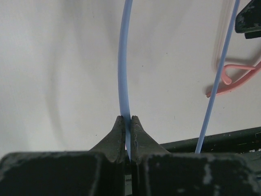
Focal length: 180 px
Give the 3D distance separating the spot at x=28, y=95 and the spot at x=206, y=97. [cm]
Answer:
25.1 centimeters.
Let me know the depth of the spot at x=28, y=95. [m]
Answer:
0.227 meters.
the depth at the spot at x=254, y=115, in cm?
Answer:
28.6 centimeters.
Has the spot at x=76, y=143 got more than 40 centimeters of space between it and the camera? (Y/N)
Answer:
N.
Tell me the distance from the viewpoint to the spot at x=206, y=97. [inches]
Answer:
10.4 inches.
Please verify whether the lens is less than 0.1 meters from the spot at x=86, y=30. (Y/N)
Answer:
N.
